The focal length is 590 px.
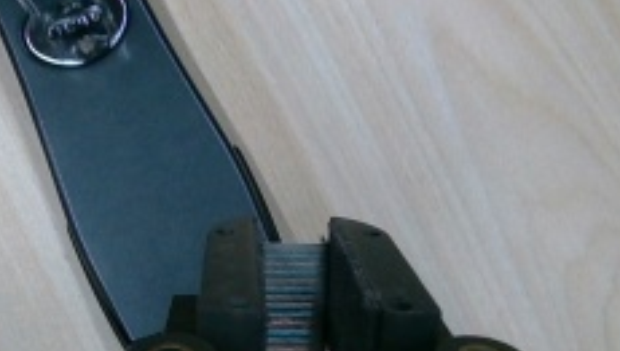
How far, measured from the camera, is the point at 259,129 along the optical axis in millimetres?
171

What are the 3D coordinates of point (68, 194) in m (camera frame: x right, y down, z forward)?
(-0.063, 0.005, 0.146)

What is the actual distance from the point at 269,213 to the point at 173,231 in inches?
1.05

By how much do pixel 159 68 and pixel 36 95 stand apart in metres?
0.034

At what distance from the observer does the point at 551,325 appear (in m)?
0.172

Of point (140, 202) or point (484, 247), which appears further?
point (484, 247)

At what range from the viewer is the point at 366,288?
0.081 m

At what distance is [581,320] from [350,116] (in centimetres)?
8.9

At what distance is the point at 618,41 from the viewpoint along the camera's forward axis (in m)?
0.192

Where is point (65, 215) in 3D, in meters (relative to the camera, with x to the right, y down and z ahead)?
(-0.064, 0.010, 0.146)

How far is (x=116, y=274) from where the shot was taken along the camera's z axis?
0.469 ft

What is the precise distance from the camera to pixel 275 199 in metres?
0.168

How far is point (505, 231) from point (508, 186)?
0.044 feet

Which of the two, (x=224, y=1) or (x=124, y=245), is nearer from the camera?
(x=124, y=245)

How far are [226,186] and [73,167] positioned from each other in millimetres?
40

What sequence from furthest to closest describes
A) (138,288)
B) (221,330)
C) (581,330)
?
(581,330) > (138,288) > (221,330)

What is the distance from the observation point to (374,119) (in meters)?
0.177

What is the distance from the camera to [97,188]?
0.147m

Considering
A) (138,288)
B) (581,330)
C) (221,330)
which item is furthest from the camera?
(581,330)

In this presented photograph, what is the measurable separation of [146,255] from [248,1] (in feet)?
0.272

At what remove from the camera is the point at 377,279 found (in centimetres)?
8.4

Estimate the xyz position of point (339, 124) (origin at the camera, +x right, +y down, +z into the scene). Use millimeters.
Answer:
(8, -15, 175)

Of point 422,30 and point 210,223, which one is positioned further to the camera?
point 422,30
